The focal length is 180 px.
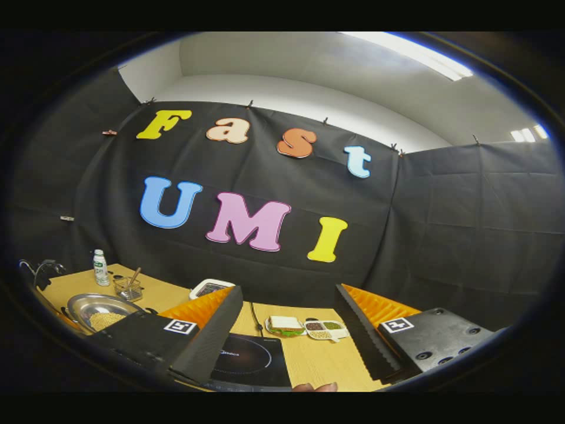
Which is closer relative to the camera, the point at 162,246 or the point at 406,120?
the point at 162,246

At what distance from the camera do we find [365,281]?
39.06 inches

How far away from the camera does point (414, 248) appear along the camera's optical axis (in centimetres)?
80.6

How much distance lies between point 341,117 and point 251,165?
0.809m

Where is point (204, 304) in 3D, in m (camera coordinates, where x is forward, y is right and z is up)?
(0.098, -0.055, -0.071)

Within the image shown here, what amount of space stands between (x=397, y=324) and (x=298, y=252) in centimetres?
88.4

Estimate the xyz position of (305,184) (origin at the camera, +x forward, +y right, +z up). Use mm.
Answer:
(953, 124, 173)

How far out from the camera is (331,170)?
989 millimetres

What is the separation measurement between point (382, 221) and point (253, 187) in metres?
0.836

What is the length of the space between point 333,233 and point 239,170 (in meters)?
0.640

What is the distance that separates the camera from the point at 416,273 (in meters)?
0.726

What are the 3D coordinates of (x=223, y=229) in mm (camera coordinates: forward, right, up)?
(865, -300, -99)

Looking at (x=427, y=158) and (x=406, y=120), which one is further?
(x=406, y=120)

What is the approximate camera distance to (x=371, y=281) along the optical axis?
3.146 feet

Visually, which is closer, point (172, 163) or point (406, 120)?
point (172, 163)

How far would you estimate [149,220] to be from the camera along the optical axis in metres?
0.785

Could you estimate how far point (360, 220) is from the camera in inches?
39.08

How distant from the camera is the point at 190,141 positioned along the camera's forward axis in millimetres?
835

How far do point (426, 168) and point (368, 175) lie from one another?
0.452 m

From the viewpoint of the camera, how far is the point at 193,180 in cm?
86.6

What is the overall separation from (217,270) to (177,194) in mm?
520
